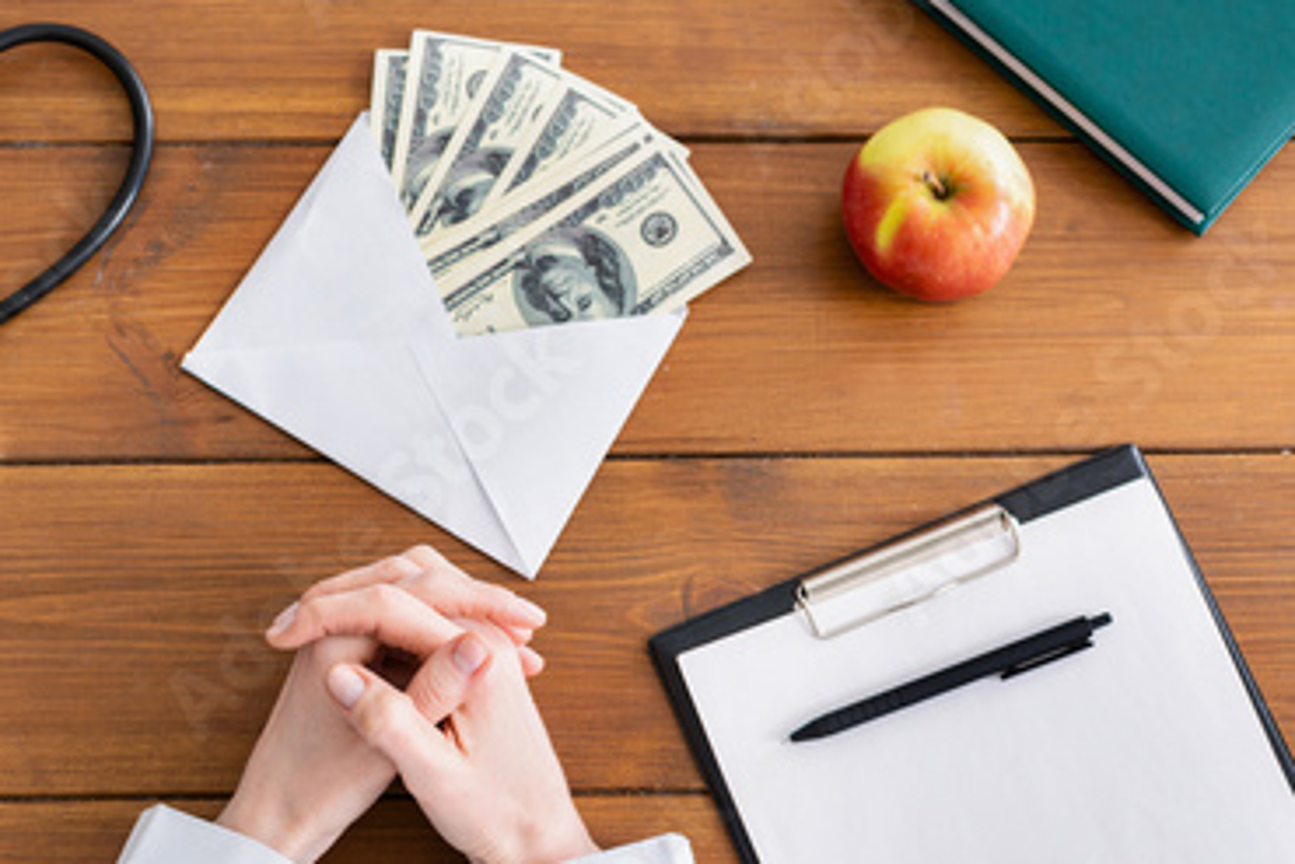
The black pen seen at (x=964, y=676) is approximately 9 mm in width.
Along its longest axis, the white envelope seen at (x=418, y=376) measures 168 mm.
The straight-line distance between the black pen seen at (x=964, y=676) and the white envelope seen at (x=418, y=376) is 255 mm.
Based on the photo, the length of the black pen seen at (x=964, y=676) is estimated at 136 mm.
